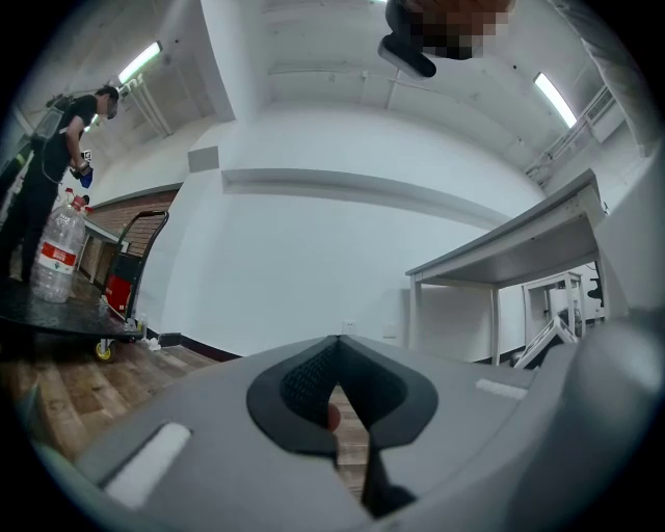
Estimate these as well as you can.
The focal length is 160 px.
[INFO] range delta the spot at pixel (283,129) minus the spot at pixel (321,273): 4.4 ft.
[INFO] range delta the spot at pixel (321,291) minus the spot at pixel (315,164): -2.9 ft.
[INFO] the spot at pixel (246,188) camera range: 19.4 ft.
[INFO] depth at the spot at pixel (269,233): 17.7 ft.
